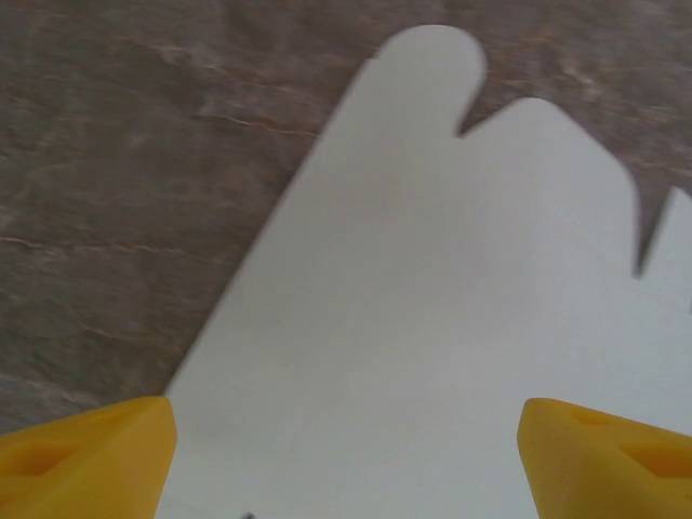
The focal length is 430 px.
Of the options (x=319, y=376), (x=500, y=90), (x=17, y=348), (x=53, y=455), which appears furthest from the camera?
(x=500, y=90)

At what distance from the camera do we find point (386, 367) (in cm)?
14.4

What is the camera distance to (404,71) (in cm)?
14.6

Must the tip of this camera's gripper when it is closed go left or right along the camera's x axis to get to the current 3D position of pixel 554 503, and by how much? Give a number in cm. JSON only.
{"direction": "right", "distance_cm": 3.9}

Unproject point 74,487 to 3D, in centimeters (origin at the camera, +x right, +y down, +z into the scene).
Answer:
(-3.9, 3.3, 6.1)

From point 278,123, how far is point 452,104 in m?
0.064

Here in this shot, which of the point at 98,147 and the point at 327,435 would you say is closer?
the point at 98,147

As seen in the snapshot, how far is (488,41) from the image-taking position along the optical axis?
0.514 ft

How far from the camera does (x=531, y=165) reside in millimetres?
163

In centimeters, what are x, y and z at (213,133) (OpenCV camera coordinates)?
(-3.8, -3.8, 12.6)

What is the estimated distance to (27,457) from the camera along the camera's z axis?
0.071m

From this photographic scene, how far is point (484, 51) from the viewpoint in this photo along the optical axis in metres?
0.156

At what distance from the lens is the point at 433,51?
149 millimetres

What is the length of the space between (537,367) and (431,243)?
67 mm

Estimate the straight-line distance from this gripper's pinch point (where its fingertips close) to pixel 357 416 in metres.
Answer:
0.051

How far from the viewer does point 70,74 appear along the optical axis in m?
0.114

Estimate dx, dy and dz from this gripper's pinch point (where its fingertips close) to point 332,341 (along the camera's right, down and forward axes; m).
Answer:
(-0.004, -0.009, 0.045)

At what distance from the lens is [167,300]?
122 mm

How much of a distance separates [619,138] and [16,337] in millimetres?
225

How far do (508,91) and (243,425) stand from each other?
0.493ft

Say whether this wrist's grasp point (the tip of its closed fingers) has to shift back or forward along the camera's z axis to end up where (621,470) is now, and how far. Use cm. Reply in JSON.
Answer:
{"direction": "back", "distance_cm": 3.1}

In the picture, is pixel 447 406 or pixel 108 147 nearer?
pixel 108 147

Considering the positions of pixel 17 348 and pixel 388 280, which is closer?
pixel 17 348

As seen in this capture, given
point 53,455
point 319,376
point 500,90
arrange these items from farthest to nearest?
point 500,90, point 319,376, point 53,455

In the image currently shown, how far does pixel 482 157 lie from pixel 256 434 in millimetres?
123

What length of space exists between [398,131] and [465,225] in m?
0.041

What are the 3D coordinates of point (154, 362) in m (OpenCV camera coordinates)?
(-0.054, 0.029, 0.121)
